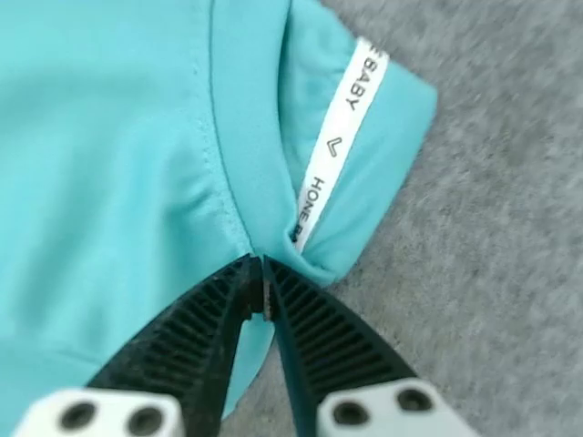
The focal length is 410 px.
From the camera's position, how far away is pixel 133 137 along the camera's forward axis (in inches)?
5.10

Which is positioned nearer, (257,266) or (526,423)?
(257,266)

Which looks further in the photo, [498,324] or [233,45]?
[498,324]

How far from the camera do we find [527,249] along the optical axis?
0.17 meters

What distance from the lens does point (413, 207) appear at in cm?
15.2

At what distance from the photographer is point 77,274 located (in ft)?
0.44

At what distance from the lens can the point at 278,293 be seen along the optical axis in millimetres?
111

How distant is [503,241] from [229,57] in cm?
12.2

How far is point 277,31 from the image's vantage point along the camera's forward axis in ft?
0.41

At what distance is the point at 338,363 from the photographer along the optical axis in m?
0.09

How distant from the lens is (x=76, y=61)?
0.402ft

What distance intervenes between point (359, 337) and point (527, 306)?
11.6 cm

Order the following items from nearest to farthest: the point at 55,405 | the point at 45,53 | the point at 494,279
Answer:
1. the point at 55,405
2. the point at 45,53
3. the point at 494,279

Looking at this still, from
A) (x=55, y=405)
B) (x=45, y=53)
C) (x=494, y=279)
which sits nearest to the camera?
(x=55, y=405)

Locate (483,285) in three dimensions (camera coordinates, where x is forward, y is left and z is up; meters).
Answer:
(0.165, -0.078, -0.029)

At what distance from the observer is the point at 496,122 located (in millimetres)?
147

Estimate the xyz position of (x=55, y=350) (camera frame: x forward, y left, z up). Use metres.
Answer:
(0.136, 0.076, -0.045)

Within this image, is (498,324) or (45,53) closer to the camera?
(45,53)

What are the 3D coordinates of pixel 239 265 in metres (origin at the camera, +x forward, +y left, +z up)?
(0.124, 0.014, -0.016)

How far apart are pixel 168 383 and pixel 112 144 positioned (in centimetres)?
7.9

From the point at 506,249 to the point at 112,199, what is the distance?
0.480 feet

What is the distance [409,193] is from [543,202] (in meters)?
0.06

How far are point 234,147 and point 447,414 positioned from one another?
3.63 inches
